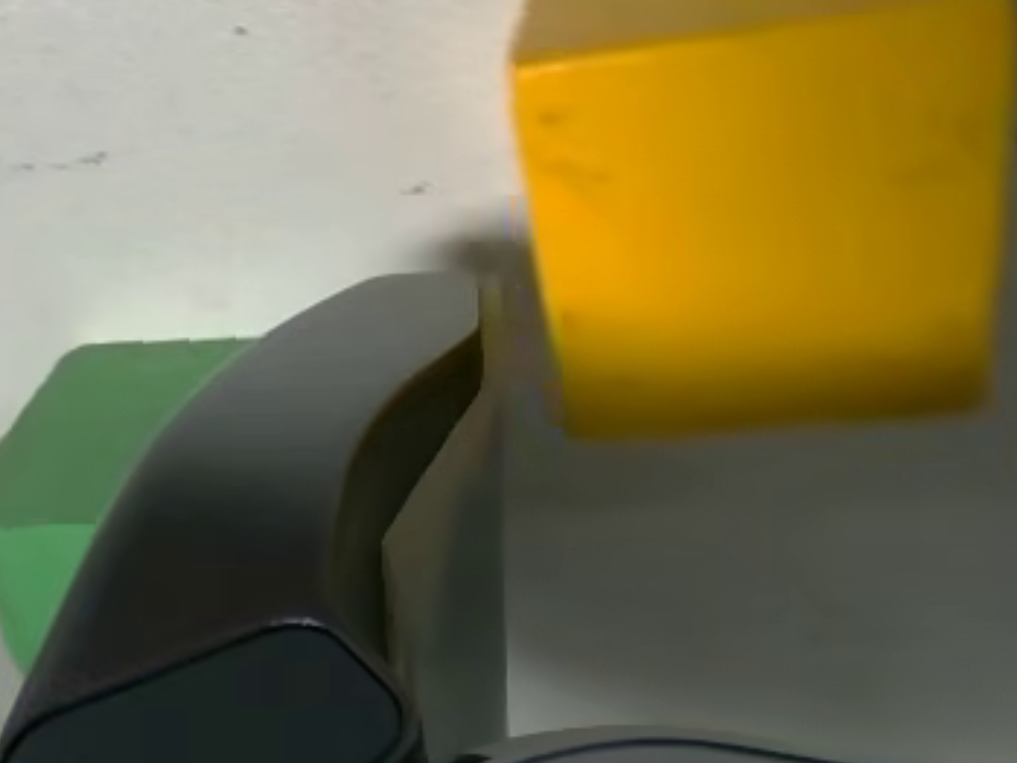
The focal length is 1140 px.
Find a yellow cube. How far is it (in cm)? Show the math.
Pixel: (759, 167)
Edge pixels: (523, 185), (1014, 145)
Apparent span = sqrt((1014 - 523)**2 + (185 - 145)**2) = 493 px
Actual span ~ 4.2 cm
Distance from the camera = focal length * actual span / apparent span = 1140 * 4.2 / 493 = 9.7 cm
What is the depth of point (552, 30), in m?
0.10
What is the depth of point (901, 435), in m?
0.16
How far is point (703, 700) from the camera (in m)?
0.20
